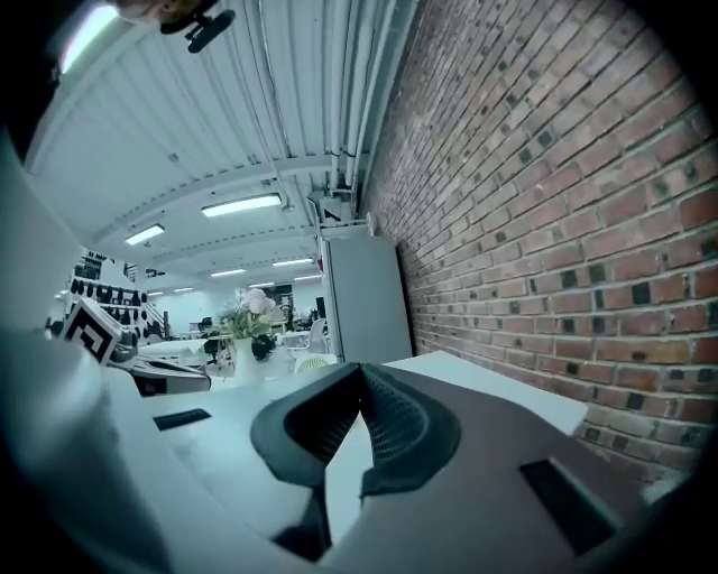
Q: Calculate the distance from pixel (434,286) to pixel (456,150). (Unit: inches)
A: roughly 26.6 inches
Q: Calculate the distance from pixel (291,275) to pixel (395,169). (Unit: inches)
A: roughly 148.4 inches
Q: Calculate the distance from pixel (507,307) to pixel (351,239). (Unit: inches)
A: roughly 40.2 inches
